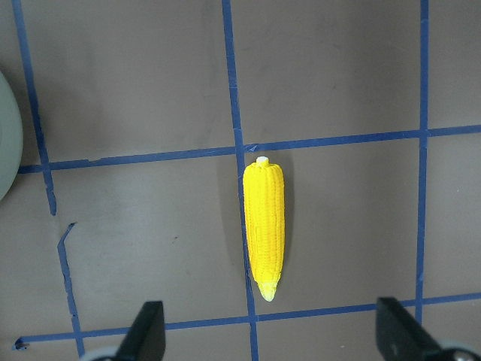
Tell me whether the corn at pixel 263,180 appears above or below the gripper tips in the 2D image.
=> Above.
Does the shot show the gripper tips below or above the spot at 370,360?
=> Above.
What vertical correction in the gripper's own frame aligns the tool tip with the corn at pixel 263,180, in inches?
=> 1.3 inches up.
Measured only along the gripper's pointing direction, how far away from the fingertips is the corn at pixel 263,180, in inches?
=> Around 9.7 inches.
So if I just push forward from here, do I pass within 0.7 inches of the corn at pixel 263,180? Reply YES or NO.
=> NO.
